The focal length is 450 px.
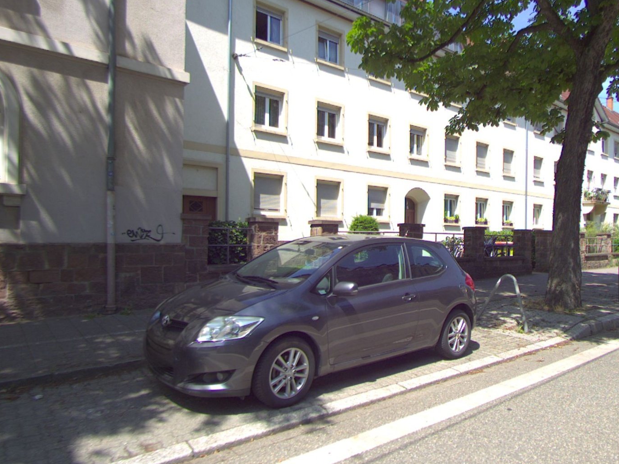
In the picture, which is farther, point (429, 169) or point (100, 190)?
point (429, 169)

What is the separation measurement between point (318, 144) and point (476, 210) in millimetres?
11358

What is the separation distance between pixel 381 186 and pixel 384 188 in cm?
18

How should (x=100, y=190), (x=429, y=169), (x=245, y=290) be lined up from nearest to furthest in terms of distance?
1. (x=245, y=290)
2. (x=100, y=190)
3. (x=429, y=169)

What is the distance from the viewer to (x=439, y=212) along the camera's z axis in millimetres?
21924

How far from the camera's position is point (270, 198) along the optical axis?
16642mm

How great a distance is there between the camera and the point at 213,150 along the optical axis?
1520 cm

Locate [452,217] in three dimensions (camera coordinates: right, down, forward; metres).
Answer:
(7.39, -0.73, 22.57)

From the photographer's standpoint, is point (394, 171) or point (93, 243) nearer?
point (93, 243)

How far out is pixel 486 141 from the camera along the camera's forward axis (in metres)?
24.3

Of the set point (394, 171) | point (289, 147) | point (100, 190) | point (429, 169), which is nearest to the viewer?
point (100, 190)

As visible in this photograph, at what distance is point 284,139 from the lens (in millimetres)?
16792

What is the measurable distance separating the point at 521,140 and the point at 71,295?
26.3 meters

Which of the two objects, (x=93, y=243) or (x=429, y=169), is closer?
(x=93, y=243)

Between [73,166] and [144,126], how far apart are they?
1.33 meters

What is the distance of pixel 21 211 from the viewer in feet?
23.3

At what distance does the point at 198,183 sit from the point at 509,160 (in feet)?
62.9

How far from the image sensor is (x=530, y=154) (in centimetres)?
2702

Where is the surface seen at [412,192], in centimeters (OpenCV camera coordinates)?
(503, -183, 2145)

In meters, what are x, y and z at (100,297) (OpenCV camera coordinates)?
(-3.37, 1.02, 7.62)

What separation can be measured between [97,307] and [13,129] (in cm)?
283

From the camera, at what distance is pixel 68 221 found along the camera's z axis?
293 inches

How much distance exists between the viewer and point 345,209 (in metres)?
18.5
